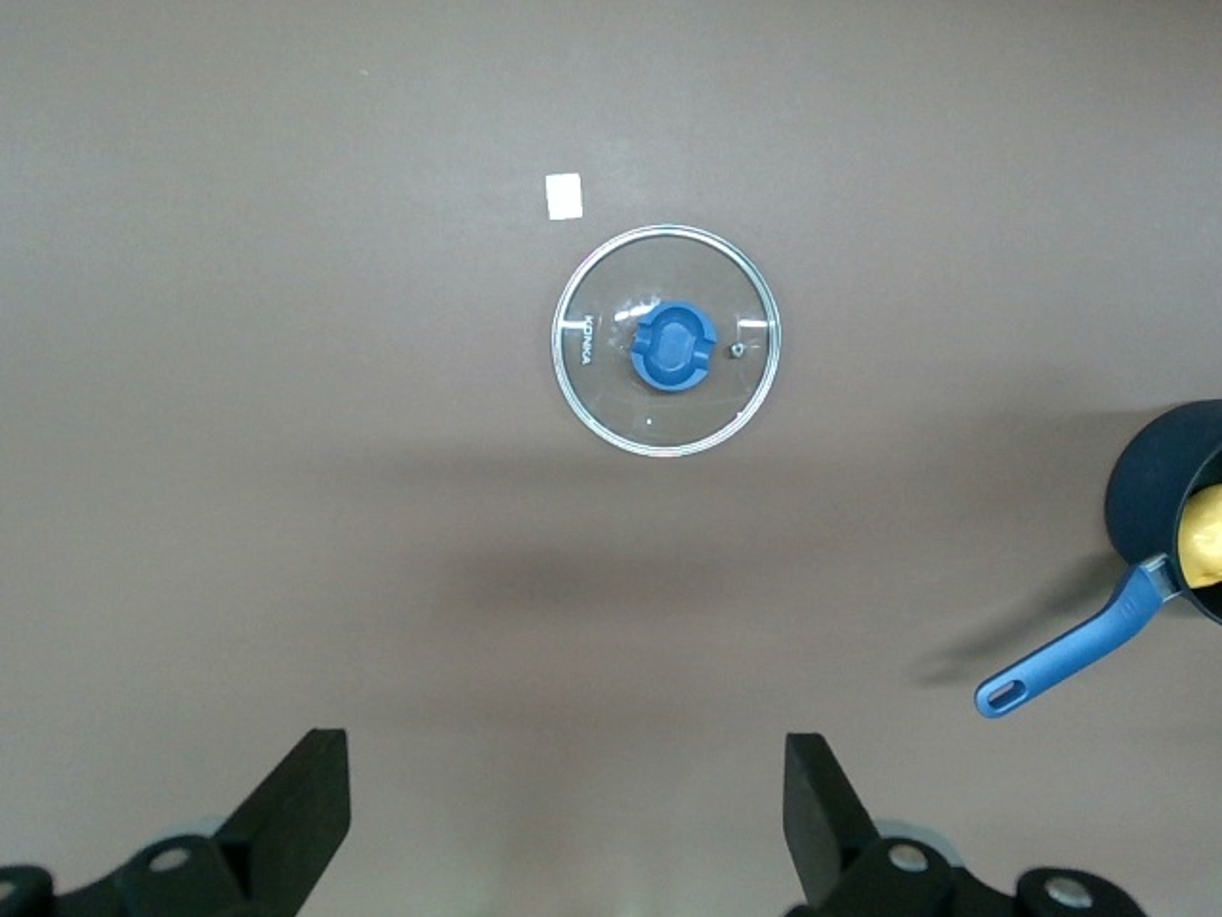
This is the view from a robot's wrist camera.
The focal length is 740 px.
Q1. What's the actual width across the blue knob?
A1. 52 millimeters

